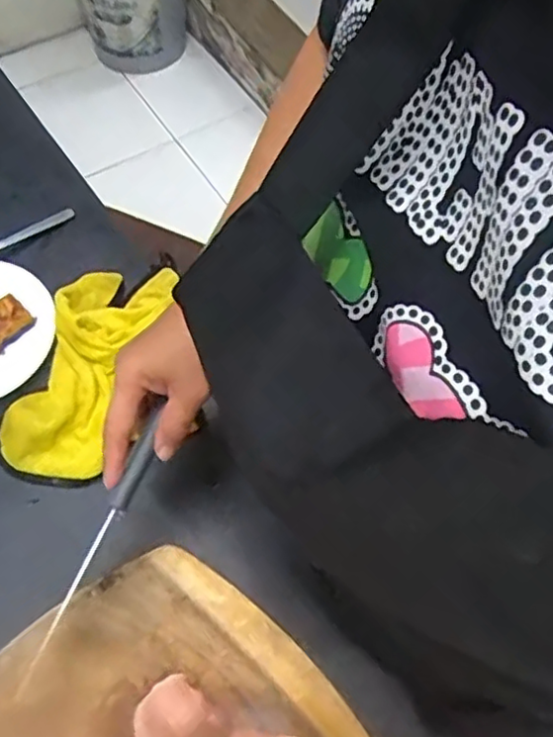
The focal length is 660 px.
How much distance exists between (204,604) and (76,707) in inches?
4.20

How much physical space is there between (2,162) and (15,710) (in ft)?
1.930

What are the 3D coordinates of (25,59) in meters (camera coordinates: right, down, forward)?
(-0.693, -0.852, 1.771)

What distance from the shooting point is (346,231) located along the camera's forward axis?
0.264 metres

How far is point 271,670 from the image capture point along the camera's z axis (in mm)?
471

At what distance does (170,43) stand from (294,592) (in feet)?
5.259

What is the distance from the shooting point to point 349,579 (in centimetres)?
22.3

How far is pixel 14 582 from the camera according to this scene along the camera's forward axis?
0.518 meters

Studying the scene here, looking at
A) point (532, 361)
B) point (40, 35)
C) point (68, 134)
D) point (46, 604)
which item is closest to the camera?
point (532, 361)

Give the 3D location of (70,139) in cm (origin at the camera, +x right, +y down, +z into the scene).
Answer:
(-50.9, -56.5, 159.9)

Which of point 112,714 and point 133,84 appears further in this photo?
point 133,84

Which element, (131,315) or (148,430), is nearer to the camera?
(148,430)

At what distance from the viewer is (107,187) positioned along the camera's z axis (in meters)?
1.545

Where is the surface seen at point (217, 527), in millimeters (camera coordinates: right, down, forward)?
(-48, 127, 533)

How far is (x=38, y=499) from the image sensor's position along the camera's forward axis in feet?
1.773

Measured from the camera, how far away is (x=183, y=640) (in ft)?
1.557

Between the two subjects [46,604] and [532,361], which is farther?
[46,604]

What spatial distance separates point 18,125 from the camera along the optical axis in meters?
0.779

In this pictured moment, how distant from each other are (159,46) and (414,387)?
1.738 meters

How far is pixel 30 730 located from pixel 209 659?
0.408 ft

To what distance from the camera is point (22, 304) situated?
58.8 centimetres

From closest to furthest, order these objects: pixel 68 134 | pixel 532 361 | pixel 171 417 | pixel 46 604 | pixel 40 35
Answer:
pixel 532 361 < pixel 171 417 < pixel 46 604 < pixel 68 134 < pixel 40 35

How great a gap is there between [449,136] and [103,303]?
0.442 meters
